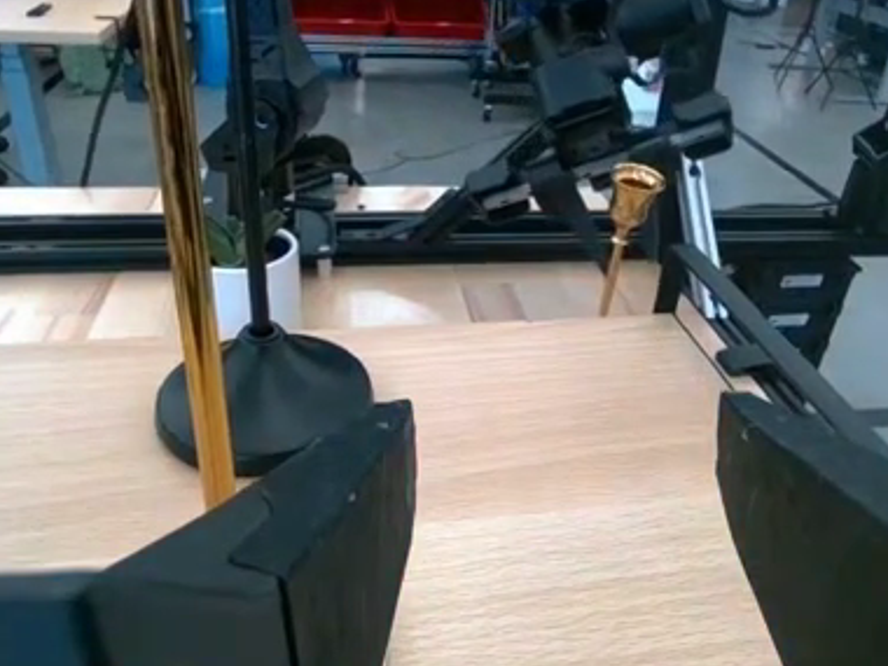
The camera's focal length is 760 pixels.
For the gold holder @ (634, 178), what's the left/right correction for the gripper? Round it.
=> 7cm right, approximately.
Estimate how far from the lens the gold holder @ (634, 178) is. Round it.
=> 49cm from the camera.
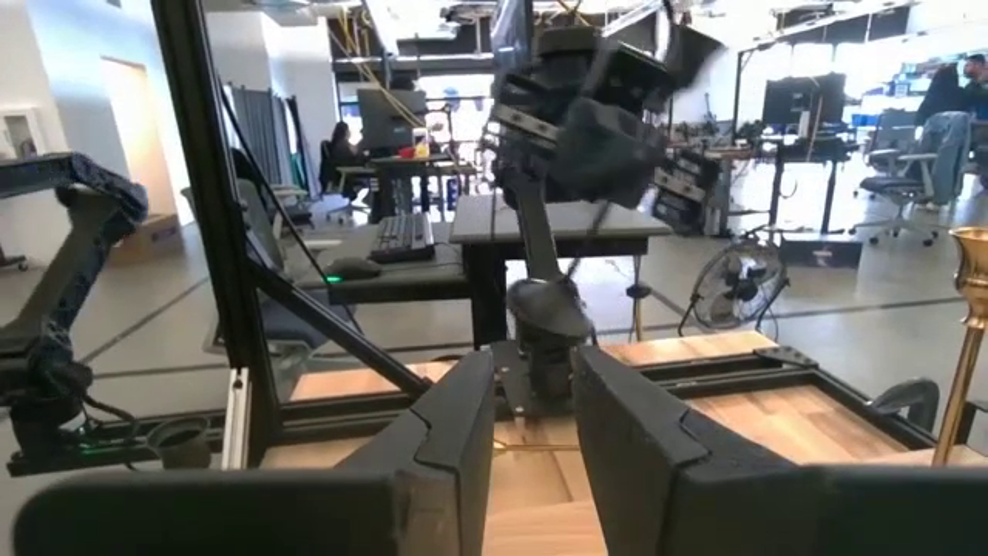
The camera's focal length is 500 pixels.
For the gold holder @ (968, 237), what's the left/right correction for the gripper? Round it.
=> 21cm right, approximately.
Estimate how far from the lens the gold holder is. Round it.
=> 23cm from the camera.
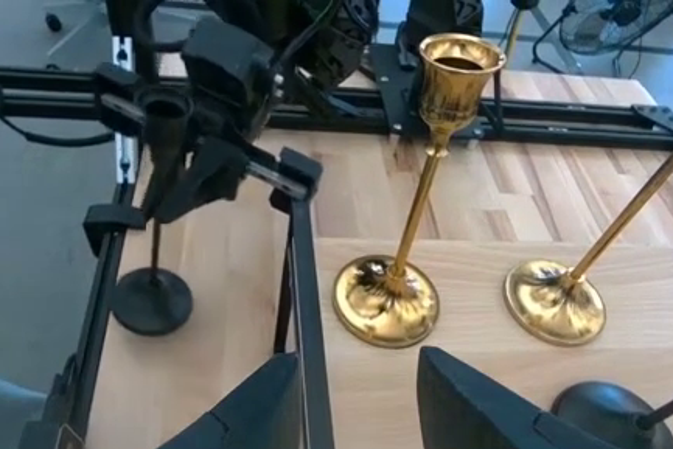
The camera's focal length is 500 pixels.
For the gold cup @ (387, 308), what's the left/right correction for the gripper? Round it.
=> 3cm right, approximately.
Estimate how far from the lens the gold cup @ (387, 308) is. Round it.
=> 30cm from the camera.
